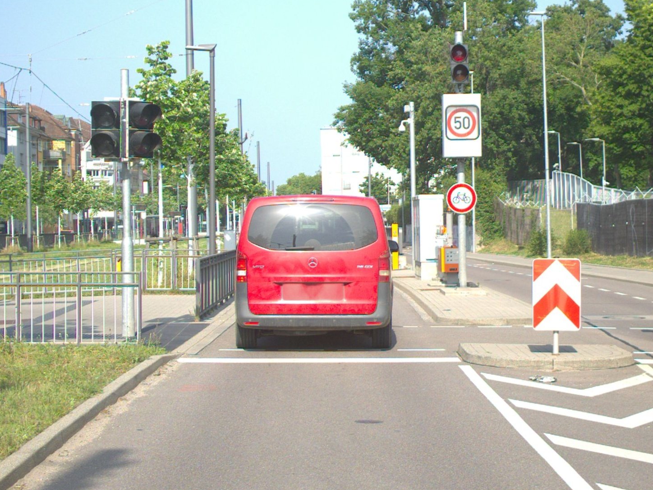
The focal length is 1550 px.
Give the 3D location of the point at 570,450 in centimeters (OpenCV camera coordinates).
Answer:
(166, 139, 1048)

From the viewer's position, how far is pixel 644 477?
9299 millimetres

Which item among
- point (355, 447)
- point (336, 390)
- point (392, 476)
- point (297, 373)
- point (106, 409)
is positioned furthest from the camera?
point (297, 373)

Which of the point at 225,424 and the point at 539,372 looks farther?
the point at 539,372

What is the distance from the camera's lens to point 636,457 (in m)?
10.2

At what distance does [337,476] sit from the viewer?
933 centimetres

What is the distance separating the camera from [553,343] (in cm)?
1996

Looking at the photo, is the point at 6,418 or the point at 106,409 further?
the point at 106,409

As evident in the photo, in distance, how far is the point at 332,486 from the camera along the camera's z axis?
9089 millimetres

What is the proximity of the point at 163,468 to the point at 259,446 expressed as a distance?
119 centimetres

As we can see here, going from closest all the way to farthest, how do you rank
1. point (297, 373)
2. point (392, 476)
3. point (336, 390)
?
1. point (392, 476)
2. point (336, 390)
3. point (297, 373)

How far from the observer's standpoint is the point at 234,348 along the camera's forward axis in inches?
736

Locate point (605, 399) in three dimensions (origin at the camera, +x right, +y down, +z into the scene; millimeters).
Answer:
(2441, 1343, 13500)

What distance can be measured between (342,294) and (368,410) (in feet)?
15.7

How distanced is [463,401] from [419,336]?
7502 mm

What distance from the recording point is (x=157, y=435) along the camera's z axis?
36.2 feet

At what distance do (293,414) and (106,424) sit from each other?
61.0 inches

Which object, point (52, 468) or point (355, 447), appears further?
point (355, 447)

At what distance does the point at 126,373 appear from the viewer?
48.4 feet

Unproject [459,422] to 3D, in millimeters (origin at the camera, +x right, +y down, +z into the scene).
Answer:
(1031, 1366, 11999)

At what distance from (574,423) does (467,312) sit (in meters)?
13.0

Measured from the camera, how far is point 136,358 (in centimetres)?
1622

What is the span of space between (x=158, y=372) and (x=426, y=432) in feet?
13.9
